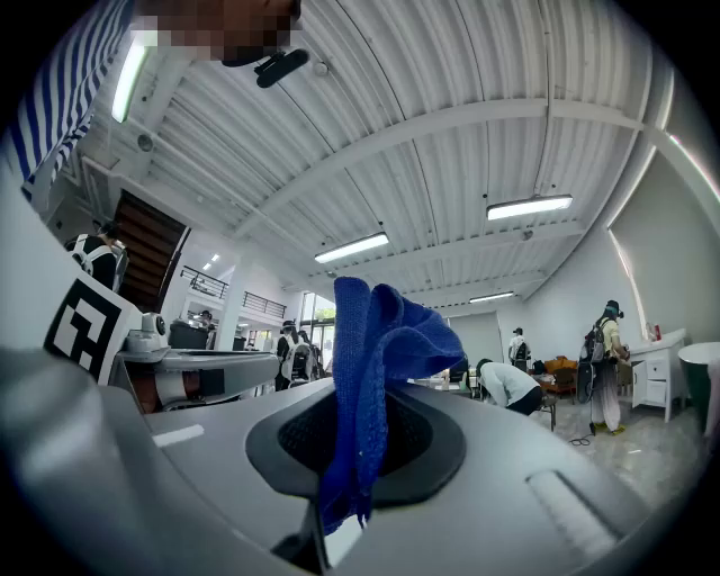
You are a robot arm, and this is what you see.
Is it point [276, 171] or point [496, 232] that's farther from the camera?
point [496, 232]

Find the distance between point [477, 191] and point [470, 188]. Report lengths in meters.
0.12 m

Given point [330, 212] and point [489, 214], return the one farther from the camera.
point [330, 212]

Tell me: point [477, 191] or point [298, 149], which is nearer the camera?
point [298, 149]

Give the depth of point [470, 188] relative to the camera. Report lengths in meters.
1.77 m

